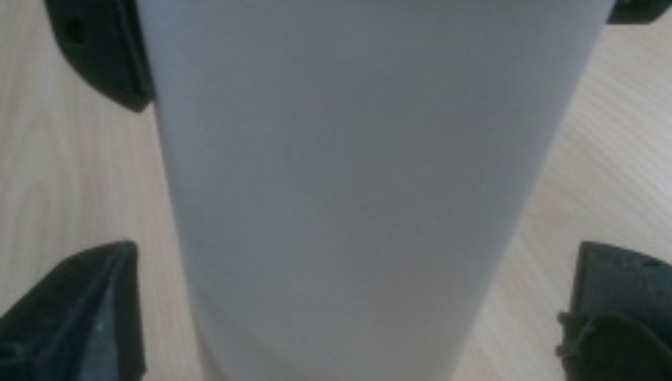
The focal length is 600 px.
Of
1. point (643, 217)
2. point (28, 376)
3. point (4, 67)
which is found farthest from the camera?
point (4, 67)

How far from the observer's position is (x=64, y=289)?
71mm

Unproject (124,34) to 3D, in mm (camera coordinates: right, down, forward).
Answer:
(-24, -18, 68)

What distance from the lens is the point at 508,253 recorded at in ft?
0.694

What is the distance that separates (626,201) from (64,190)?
0.712 feet

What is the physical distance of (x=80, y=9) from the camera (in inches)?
2.60

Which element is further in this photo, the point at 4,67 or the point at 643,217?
the point at 4,67

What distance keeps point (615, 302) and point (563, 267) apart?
0.138 m

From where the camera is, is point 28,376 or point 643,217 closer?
point 28,376

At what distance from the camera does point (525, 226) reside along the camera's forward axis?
22.6 centimetres

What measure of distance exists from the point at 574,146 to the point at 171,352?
0.203 metres

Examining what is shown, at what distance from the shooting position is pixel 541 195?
9.59 inches

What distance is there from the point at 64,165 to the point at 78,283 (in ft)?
0.529

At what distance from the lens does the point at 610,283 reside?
3.15 inches

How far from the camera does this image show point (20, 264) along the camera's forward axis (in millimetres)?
175

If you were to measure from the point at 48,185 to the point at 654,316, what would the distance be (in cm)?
19.5

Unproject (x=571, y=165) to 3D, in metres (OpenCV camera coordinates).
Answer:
(0.101, -0.010, 0.264)

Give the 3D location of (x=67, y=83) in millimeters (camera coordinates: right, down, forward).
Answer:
(-120, -48, 263)

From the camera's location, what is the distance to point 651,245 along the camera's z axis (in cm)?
22.7

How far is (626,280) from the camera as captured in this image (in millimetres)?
77

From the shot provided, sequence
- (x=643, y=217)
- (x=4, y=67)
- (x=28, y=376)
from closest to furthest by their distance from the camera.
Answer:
(x=28, y=376) → (x=643, y=217) → (x=4, y=67)

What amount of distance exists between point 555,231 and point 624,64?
0.605 feet
